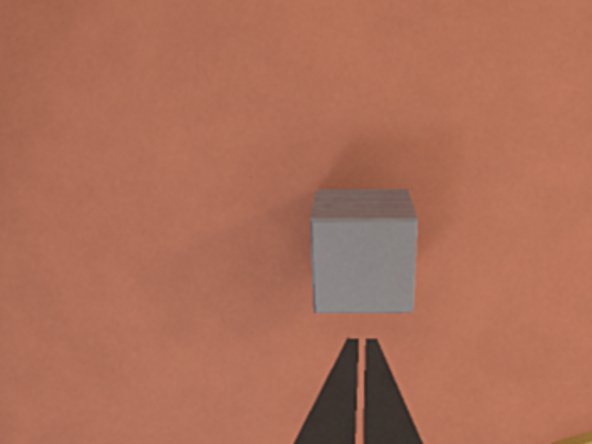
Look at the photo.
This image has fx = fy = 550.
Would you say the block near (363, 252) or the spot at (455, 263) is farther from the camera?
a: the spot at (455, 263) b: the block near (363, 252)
a
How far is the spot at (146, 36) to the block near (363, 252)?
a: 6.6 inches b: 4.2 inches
a
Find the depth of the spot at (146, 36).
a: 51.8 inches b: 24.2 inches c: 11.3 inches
c
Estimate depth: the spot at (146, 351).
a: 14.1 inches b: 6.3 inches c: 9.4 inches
a
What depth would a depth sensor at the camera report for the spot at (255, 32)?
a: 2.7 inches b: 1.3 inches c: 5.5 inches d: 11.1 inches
d
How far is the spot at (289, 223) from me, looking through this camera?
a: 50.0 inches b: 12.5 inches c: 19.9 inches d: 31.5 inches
b
